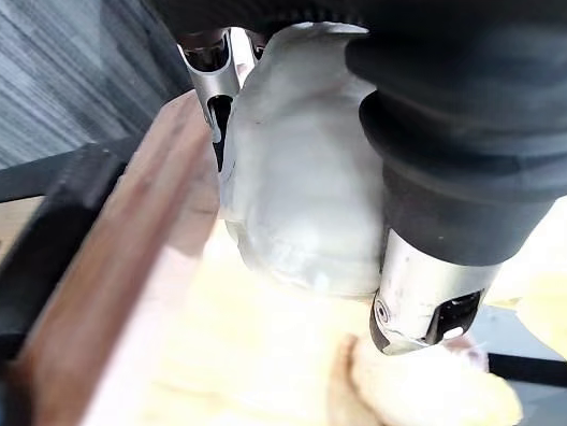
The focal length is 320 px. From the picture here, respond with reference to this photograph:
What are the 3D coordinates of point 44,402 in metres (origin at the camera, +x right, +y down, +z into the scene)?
(-0.055, 0.044, 0.080)

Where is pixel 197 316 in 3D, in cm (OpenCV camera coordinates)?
(-3.6, 4.3, 14.0)

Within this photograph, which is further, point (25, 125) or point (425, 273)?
point (25, 125)

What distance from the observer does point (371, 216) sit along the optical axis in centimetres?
6.8

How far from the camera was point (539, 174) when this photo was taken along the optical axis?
57 millimetres

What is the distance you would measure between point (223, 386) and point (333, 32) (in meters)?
0.145

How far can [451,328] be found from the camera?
0.227 feet

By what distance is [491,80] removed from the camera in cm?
4.9

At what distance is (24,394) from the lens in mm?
83

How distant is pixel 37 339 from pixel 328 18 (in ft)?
0.370

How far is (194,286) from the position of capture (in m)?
0.140

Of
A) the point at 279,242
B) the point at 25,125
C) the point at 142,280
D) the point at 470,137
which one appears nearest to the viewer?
the point at 470,137

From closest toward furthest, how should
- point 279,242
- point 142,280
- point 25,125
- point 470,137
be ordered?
1. point 470,137
2. point 279,242
3. point 142,280
4. point 25,125

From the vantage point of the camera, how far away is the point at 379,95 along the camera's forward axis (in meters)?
0.064

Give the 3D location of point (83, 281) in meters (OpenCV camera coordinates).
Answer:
(-0.083, 0.028, 0.144)

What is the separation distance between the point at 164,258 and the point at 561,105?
0.127 metres

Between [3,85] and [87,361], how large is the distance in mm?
775

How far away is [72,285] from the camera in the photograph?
146mm

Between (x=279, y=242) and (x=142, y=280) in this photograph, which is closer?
(x=279, y=242)

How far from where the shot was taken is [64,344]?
88 millimetres

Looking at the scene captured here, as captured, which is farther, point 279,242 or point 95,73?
point 95,73

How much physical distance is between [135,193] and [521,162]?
164 millimetres
